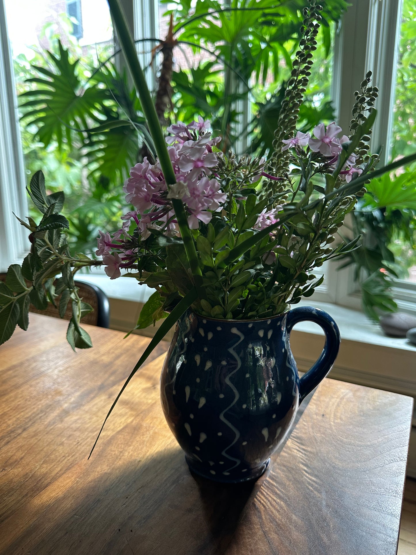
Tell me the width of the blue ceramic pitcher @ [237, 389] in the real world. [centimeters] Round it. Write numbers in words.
twenty centimetres
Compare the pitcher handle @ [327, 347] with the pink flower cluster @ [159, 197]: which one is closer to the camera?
the pink flower cluster
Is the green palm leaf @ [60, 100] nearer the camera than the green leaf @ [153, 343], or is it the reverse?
the green leaf
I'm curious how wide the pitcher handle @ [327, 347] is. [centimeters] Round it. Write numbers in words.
six centimetres
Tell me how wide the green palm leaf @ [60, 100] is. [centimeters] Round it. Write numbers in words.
twenty-eight centimetres
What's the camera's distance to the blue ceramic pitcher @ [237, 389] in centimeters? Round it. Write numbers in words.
sixty-six centimetres
